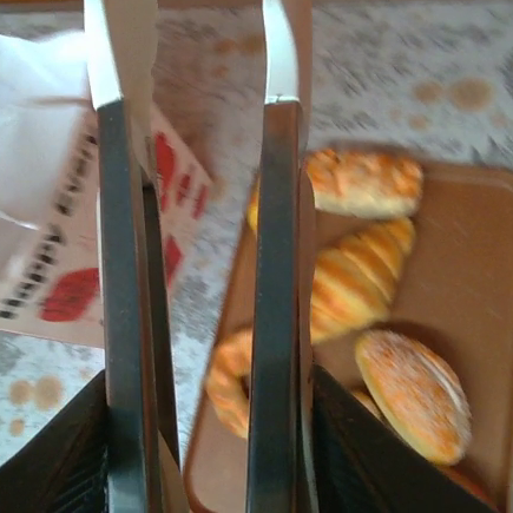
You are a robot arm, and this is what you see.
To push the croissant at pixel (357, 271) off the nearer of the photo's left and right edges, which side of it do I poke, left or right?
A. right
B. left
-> B
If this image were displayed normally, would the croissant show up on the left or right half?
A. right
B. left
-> A
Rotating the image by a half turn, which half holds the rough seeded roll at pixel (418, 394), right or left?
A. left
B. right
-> A
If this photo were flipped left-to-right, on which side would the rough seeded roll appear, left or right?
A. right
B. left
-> B
